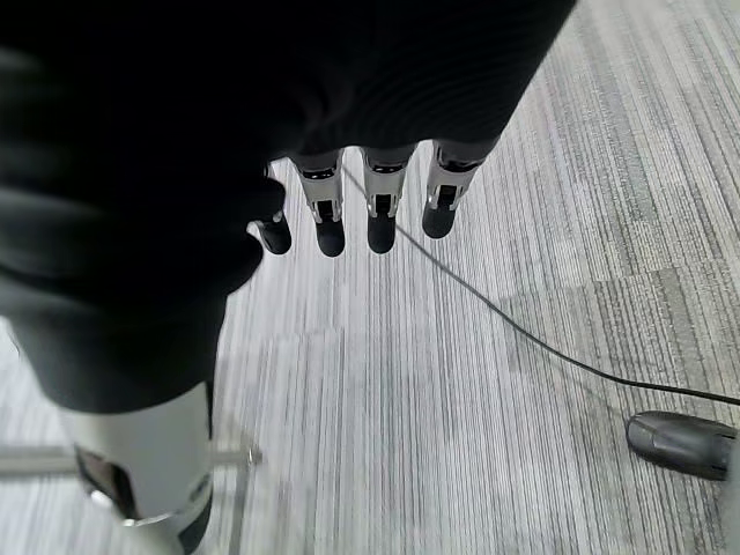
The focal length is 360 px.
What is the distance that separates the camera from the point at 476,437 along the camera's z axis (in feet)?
1.875

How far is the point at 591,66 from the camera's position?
611 mm

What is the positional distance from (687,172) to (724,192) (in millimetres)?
52

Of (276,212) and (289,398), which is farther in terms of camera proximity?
(289,398)

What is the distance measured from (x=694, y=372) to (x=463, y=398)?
296 millimetres

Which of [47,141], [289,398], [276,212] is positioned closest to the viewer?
[47,141]

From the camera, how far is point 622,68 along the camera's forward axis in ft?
1.925

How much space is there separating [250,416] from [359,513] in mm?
325

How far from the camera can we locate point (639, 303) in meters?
0.507

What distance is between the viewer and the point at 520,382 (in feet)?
1.830

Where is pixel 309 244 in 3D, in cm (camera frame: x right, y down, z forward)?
(-9.5, -12.1, 85.2)

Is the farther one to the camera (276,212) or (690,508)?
(690,508)

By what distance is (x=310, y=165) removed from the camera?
0.384 feet

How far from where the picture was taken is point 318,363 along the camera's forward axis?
0.761 meters

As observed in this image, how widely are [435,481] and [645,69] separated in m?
0.734

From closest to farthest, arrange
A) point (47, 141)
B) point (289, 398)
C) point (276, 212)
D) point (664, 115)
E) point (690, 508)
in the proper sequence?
point (47, 141) < point (276, 212) < point (690, 508) < point (664, 115) < point (289, 398)

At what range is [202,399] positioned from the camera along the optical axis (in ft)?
0.254

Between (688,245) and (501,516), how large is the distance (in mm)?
459

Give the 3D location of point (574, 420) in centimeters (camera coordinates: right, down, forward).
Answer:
(31.6, 17.4, 51.6)

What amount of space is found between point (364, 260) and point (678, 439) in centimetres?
54.3

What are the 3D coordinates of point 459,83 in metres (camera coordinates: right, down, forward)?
(0.020, -0.038, 0.065)

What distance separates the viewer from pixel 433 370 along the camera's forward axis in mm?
629

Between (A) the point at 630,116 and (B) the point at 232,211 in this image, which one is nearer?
(B) the point at 232,211
